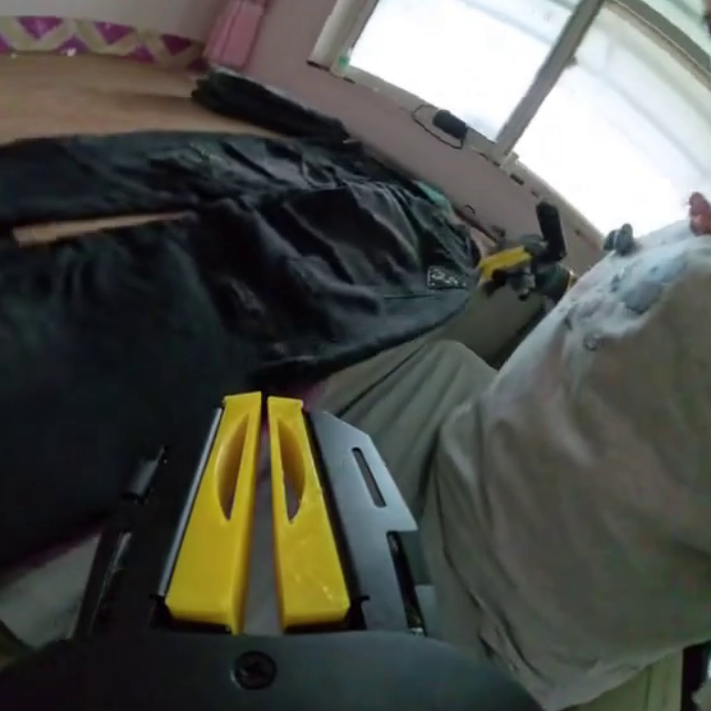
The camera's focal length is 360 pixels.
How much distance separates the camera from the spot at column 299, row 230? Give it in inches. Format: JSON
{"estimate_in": 16.2}
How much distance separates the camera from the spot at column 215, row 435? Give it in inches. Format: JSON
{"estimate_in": 3.8}
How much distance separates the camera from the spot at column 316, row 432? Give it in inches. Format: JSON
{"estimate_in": 4.0}
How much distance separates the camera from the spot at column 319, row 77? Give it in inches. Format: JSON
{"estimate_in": 63.7}
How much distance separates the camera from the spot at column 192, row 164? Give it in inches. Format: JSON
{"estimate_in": 15.8}
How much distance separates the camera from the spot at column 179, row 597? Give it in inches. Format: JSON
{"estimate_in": 2.0}
